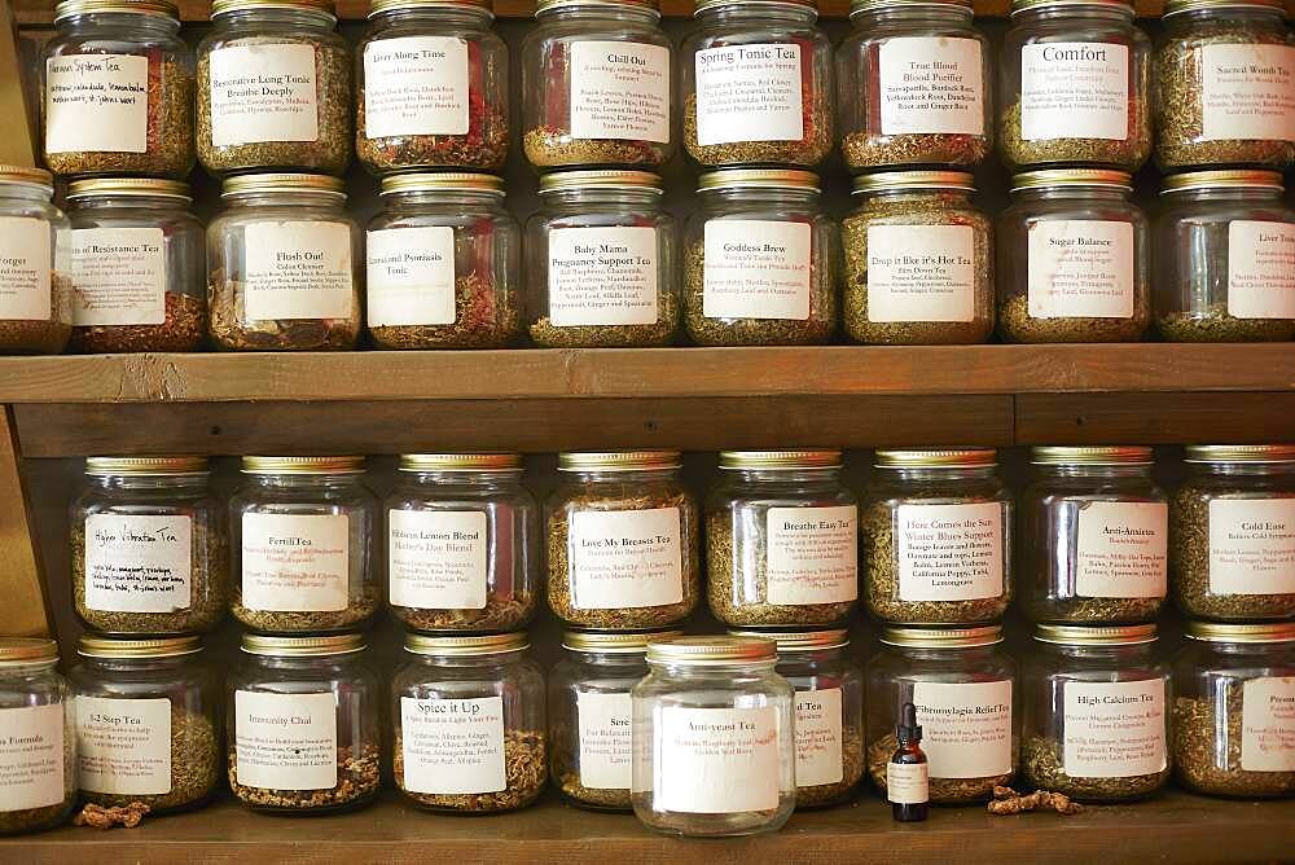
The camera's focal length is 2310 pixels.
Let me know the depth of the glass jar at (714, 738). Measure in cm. 206.7 centimeters
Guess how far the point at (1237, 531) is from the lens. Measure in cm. 220.3 centimeters
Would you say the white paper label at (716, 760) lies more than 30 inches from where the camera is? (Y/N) Y
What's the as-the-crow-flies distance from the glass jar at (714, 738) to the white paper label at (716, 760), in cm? 2.0 centimeters
